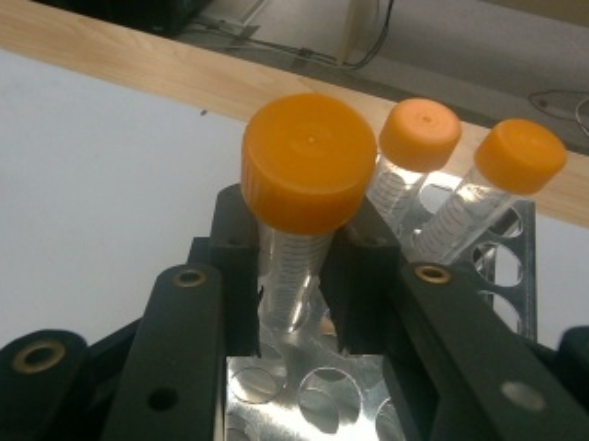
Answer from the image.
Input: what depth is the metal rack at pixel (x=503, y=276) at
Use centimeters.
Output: 15.6
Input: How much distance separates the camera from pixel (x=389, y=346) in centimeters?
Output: 8.1
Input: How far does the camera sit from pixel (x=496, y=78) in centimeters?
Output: 161.9
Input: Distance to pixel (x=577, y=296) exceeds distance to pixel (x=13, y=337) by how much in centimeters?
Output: 5.7
